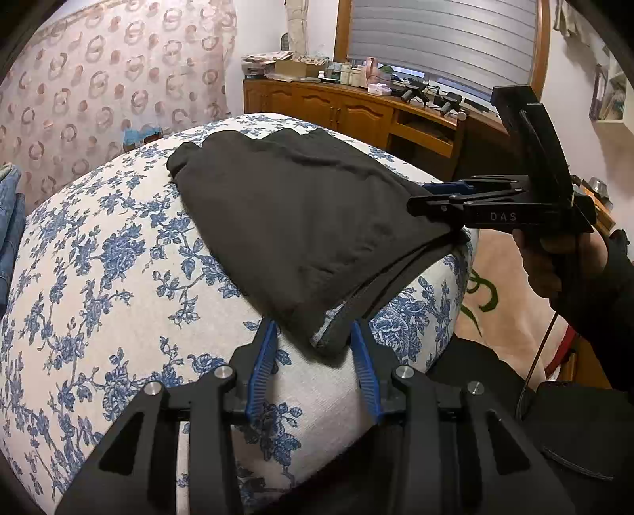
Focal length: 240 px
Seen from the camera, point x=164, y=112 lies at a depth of one hundred thirty-nine centimetres.
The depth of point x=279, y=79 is one hundred forty-five centimetres.
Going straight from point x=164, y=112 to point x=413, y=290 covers two hundred fifteen centimetres.
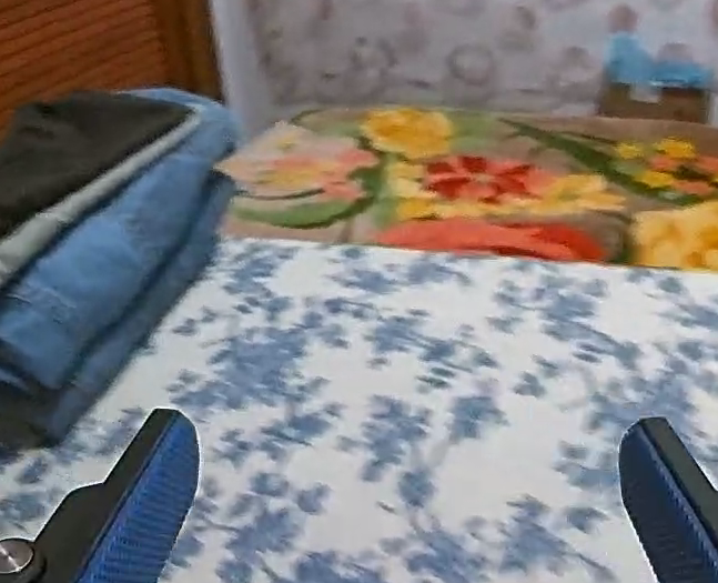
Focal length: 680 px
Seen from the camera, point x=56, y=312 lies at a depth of thirty-five centimetres.
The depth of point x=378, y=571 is twenty-eight centimetres.
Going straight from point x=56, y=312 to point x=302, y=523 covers seventeen centimetres.
